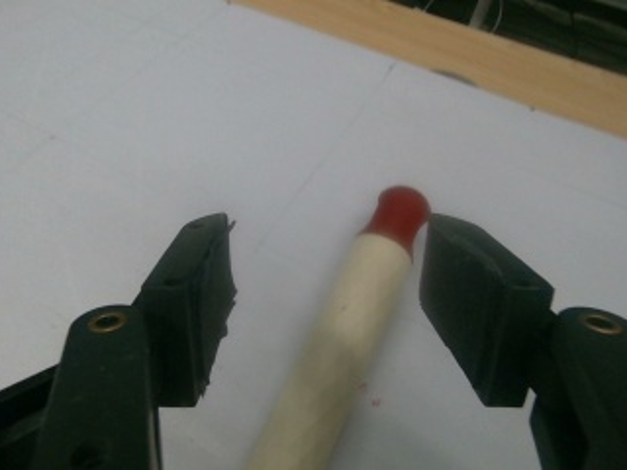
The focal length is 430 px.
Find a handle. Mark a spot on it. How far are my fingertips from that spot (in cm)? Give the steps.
Where the fingertips would meet: pixel (326, 259), depth ~ 11.2 cm
Handle: pixel (339, 331), depth ~ 13.7 cm
Forward = object depth - fingertip depth = 13.7 - 11.2 = 2.5 cm
Right of the fingertips ~ 0.6 cm
Down from the fingertips ~ 2.5 cm
Distance = sqrt(forward**2 + right**2 + down**2) = sqrt(2.5**2 + 0.6**2 + 2.5**2) = 3.6 cm
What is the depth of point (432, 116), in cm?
22.5
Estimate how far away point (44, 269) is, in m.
0.167
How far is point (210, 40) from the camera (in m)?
0.258
